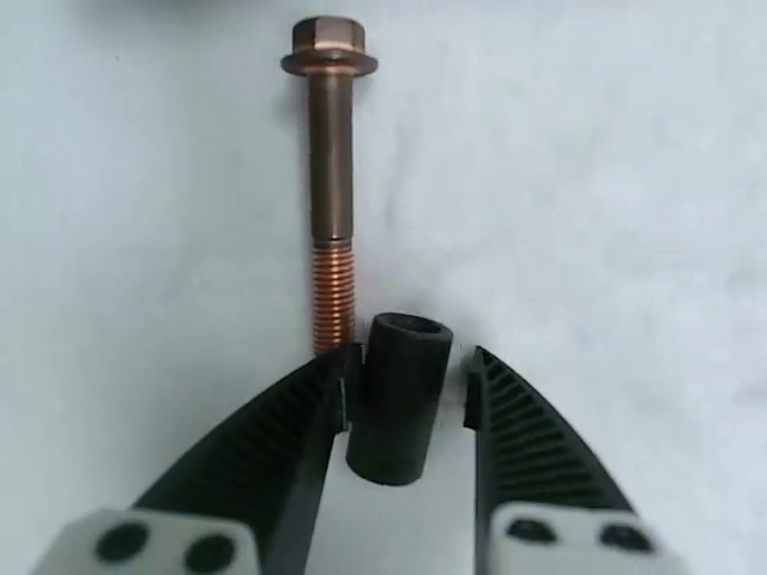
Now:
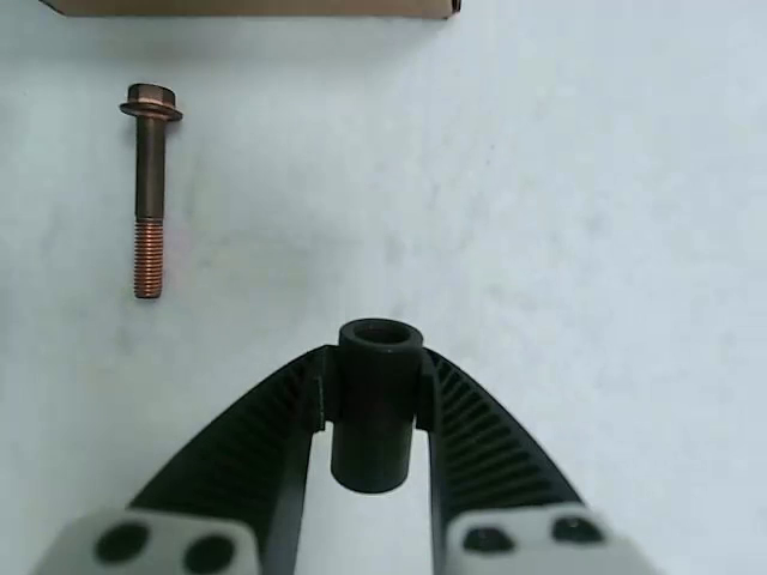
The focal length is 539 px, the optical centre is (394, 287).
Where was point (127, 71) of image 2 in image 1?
[277, 0]
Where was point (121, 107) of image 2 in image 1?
[283, 61]
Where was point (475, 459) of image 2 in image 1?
on the gripper
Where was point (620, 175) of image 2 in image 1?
out of view
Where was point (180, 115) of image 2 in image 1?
[375, 64]
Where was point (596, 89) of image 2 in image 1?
out of view
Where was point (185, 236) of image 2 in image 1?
[386, 263]
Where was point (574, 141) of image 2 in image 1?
out of view
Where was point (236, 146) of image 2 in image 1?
[466, 109]
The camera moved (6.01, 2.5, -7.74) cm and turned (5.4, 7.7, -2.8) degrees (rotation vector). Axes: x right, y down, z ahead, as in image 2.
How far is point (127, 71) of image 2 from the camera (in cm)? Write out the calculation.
Match in image 1: (277, 0)
Lens distortion: small
With the camera's turn undone = (277, 0) rotated by (-5.4, -7.7, 2.8) degrees = (219, 46)
Shift in x = 219 - 127 = 92 px
Pixels from centre = 219 - 394 = -175 px
Depth = (focal length * move right - pixels from centre * move ahead) / shift = (539 * 6.01 - (-175) * (-7.74)) / 92 = (3239.39 - 1354.5) / 92 = 1884.89 / 92 = 20.5 cm
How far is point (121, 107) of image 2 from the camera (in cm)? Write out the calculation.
Match in image 1: (283, 61)
Lens distortion: small
With the camera's turn undone = (283, 61) rotated by (-5.4, -7.7, 2.8) degrees = (220, 105)
Shift in x = 220 - 121 = 99 px
Pixels from centre = 220 - 394 = -174 px
Depth = (focal length * move right - pixels from centre * move ahead) / shift = (539 * 6.01 - (-174) * (-7.74)) / 99 = (3239.39 - 1346.76) / 99 = 1892.63 / 99 = 19.1 cm
